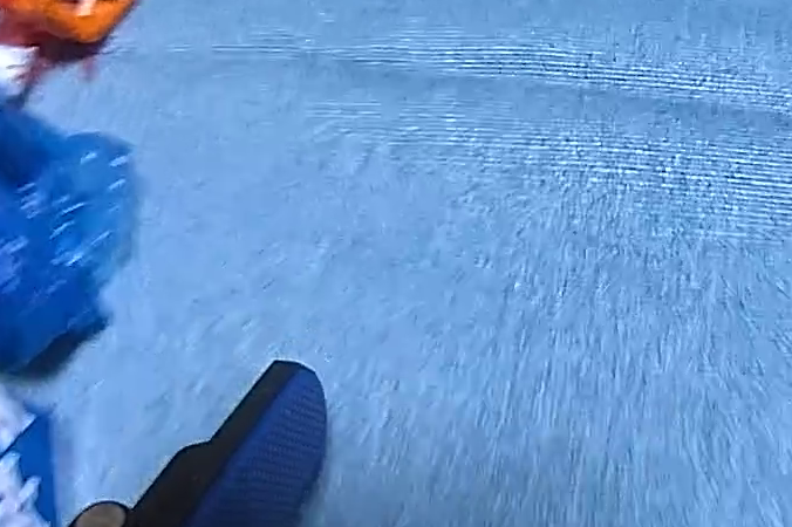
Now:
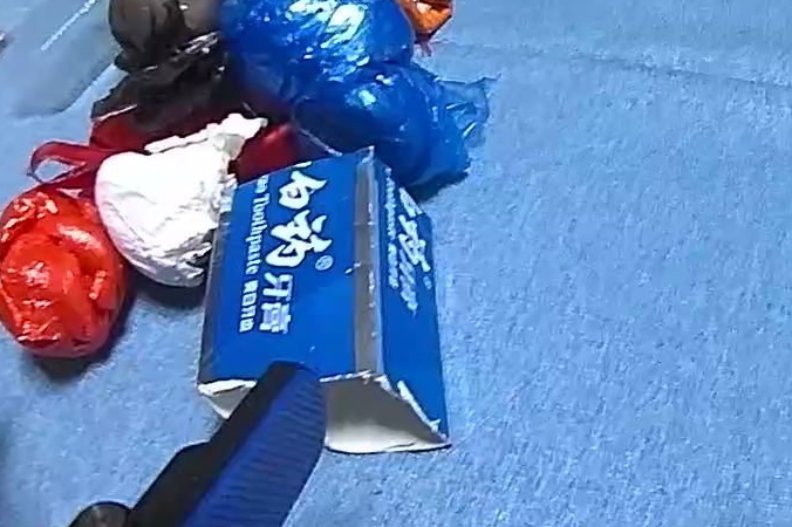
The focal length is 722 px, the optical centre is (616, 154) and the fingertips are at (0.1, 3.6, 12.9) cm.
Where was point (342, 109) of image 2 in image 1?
out of view
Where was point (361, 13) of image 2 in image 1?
out of view
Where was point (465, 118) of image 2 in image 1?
[76, 240]
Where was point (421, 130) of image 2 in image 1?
out of view
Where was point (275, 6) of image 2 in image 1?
out of view
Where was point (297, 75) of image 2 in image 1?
out of view
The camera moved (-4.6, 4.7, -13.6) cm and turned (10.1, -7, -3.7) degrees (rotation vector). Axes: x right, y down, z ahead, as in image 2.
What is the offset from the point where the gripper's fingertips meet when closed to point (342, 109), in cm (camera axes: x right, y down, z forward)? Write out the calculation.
In image 1: out of view, so can't triangulate
Depth: about 23.4 cm
Right of the camera: about -9.4 cm
Down from the camera: about -1.6 cm
From the fingertips = (right, down, depth) - fingertips = (-9.4, -1.6, 23.4) - (0.1, 3.6, 12.9) = (-9.5, -5.2, 10.5) cm
Would the fingertips close on that exact spot? no
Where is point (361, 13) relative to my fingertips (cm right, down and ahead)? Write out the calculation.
In image 1: out of view, so can't triangulate
Depth: about 24.1 cm
Right of the camera: about -9.1 cm
Down from the camera: about -5.0 cm
From the fingertips = (right, down, depth) - fingertips = (-9.1, -5.0, 24.1) - (0.1, 3.6, 12.9) = (-9.2, -8.6, 11.2) cm
Would the fingertips close on that exact spot? no
